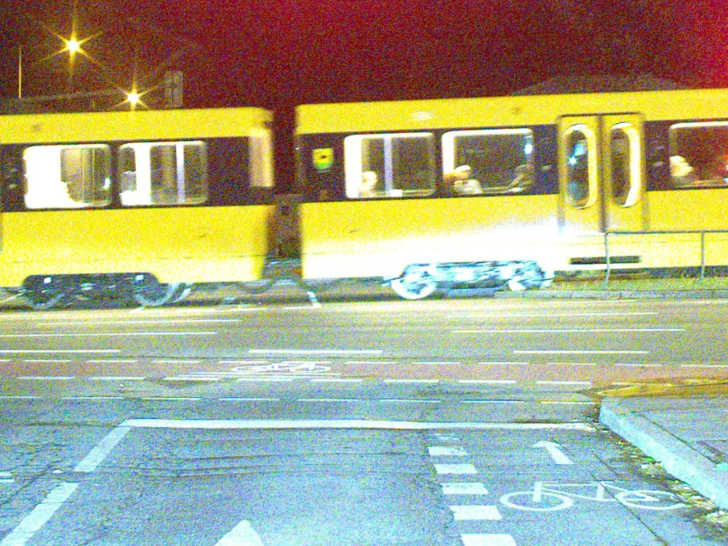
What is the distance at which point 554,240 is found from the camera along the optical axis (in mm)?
37735

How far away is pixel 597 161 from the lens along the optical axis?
124 ft

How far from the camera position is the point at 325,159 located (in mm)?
38168

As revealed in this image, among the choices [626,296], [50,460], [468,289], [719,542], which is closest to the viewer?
[719,542]

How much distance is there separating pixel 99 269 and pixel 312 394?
20263 mm

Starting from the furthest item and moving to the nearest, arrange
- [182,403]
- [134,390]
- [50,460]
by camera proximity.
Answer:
[134,390] > [182,403] > [50,460]

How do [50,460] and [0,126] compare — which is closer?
[50,460]

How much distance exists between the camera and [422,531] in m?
10.6

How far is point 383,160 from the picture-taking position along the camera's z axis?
3957 cm

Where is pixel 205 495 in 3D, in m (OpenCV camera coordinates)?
(-0.86, 1.20, 12.00)

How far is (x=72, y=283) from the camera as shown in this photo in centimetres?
3893

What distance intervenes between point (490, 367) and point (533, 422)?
5999 mm

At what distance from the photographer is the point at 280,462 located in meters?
13.6

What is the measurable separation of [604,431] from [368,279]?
75.5 feet

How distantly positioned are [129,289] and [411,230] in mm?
5130

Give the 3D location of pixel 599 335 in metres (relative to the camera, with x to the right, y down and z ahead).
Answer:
(2.91, 0.77, 27.39)

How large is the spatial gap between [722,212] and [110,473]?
25.8 meters

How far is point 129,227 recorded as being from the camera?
38421 mm

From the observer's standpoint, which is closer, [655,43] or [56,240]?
[56,240]

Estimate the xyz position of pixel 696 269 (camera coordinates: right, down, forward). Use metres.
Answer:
(5.67, -0.05, 37.76)

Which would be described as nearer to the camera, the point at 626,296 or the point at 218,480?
the point at 218,480

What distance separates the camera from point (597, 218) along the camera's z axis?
37566mm

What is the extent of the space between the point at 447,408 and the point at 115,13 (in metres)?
22.8
